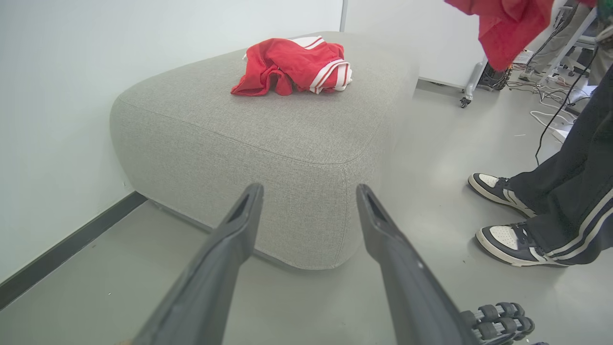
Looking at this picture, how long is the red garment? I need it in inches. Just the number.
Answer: 7.2
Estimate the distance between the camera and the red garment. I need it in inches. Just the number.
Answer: 15.3
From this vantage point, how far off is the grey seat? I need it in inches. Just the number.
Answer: 14.3
